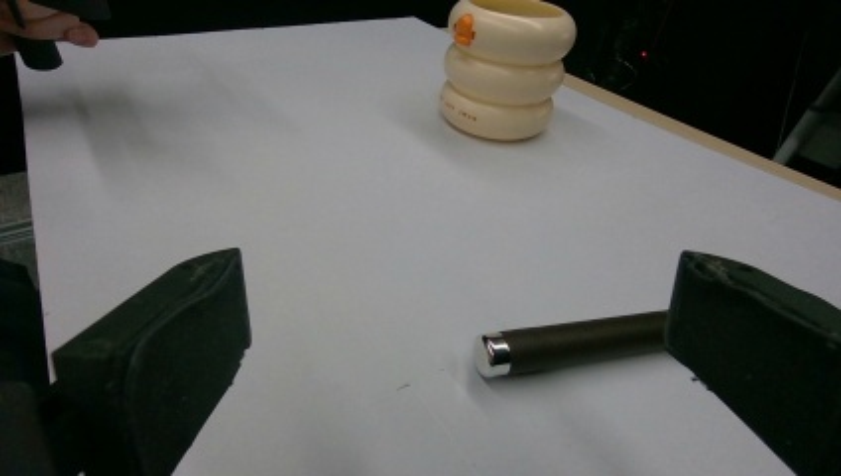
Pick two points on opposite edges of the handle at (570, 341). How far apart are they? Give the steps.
Actual size ≈ 1.6 cm
Edge pixels: (568, 324), (573, 361)
Apparent size = sqrt((573 - 568)^2 + (361 - 324)^2) = 37 px
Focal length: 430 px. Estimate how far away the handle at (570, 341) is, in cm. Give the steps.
Depth = focal length * actual size / apparent size = 430 * 1.6 / 37 = 18.6 cm
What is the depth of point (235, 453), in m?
0.159
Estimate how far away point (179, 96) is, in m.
0.389
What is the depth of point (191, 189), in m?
0.282
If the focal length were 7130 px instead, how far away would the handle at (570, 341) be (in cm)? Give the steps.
Depth = focal length * actual size / apparent size = 7130 * 1.6 / 37 = 308.3 cm
